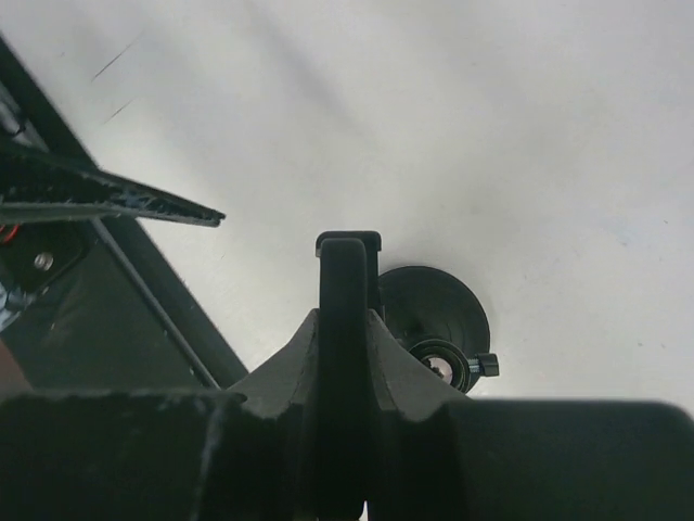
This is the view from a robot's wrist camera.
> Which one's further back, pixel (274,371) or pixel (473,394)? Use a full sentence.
When pixel (274,371) and pixel (473,394) are compared by camera distance, the farther is pixel (473,394).
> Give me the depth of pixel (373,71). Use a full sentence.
Seen from the camera, pixel (373,71) lies at a depth of 13.9 in.
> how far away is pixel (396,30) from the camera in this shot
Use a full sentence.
Along the camera's viewing axis, pixel (396,30) is 13.8 in out.
